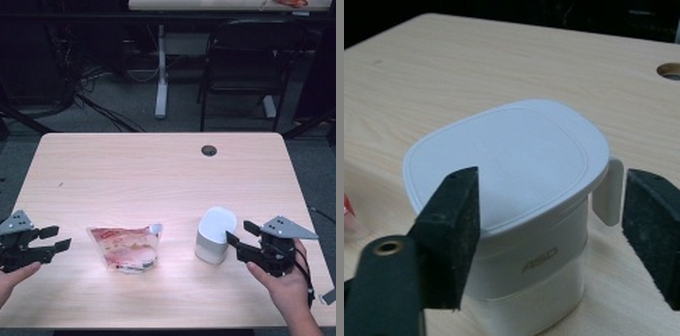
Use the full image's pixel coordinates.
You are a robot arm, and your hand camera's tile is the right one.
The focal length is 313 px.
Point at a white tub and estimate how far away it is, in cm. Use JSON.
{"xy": [524, 216], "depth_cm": 12.1}
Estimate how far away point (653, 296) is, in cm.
20.0
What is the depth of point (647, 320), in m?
0.190
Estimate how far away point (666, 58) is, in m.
0.428
